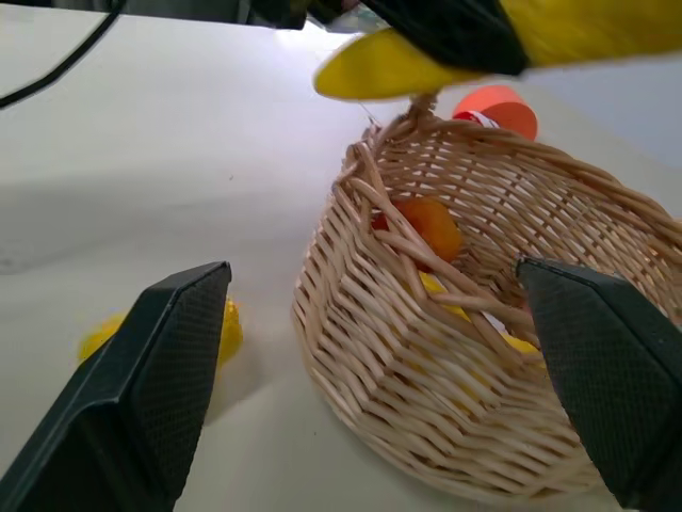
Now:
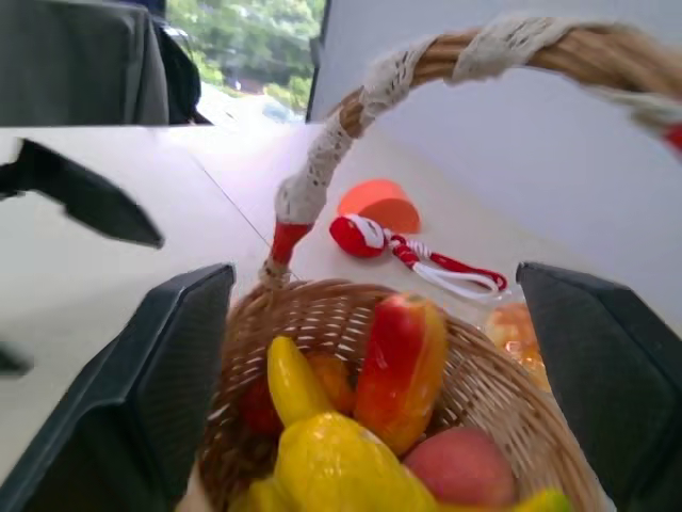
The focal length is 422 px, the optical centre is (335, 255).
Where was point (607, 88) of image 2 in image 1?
out of view
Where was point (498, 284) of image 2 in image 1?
hidden
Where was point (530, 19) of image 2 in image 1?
out of view
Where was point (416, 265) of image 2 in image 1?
hidden
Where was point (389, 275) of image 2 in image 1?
hidden
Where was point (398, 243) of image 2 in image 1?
hidden
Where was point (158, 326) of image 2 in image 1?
on the gripper
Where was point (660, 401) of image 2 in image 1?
on the gripper
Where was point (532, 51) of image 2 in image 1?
out of view
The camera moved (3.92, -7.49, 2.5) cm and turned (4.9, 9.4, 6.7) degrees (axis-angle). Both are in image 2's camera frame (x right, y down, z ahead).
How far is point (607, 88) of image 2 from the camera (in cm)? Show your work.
Same point in image 1: out of view, so can't triangulate
Depth ≈ 10.4 cm
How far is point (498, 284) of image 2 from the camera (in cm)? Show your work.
Same point in image 1: hidden, so can't triangulate
Depth ≈ 48.2 cm
